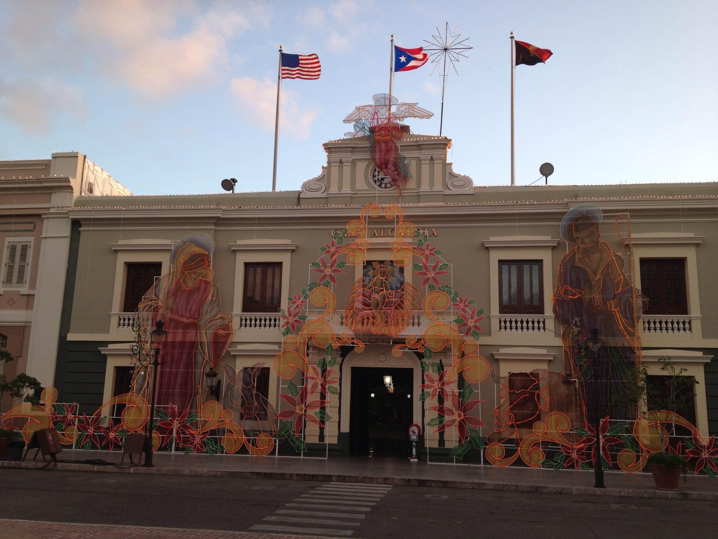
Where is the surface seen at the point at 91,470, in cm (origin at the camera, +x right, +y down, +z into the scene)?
(-665, 498, 1562)

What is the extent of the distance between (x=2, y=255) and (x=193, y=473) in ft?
38.2

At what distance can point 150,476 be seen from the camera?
14984 mm

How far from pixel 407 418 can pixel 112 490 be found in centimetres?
1112

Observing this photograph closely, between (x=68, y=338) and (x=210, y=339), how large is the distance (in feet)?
16.1

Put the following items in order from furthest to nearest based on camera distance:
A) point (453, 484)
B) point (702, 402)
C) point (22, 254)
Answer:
point (22, 254) → point (702, 402) → point (453, 484)

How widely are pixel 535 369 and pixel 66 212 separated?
16.1 m

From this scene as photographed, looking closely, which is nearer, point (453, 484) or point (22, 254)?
point (453, 484)

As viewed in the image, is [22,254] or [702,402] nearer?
[702,402]

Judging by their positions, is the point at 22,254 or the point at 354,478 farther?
the point at 22,254

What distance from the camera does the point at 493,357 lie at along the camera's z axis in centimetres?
1844

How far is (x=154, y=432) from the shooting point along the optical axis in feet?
59.5

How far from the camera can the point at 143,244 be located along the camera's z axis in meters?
20.8

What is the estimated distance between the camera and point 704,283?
18031mm

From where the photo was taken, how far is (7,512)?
10.0m

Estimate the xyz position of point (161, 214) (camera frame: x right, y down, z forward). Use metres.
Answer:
(-6.57, -1.84, 20.88)

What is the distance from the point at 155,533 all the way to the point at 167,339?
11.4m

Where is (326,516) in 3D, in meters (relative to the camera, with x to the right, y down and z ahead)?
(-0.54, 4.06, 10.33)

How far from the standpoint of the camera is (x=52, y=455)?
15727 millimetres

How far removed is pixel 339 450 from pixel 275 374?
300 cm

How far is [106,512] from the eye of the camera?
10.2 metres

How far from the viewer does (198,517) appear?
996 cm

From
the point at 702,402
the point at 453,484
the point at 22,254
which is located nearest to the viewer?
the point at 453,484
